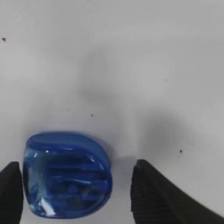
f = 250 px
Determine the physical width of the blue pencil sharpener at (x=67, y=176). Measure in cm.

4.0 centimetres

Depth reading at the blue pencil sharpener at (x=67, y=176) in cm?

11.2 centimetres

